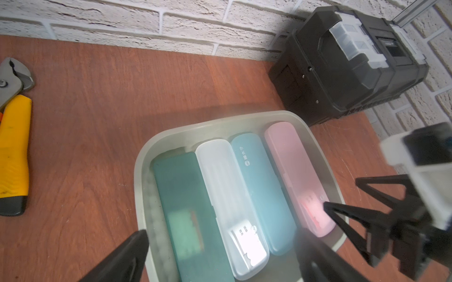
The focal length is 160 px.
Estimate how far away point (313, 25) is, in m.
0.319
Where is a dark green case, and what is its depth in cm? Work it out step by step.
Position in the image: (181, 195)
Edge pixels: (167, 228), (215, 214)
Apparent span = √((215 - 167)² + (228 - 214)²) = 50 px
True span ≈ 7.2 cm
Depth = focal length × true span / apparent span = 160 × 7.2 / 50 = 23.0 cm
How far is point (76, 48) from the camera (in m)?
0.291
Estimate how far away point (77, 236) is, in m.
0.207
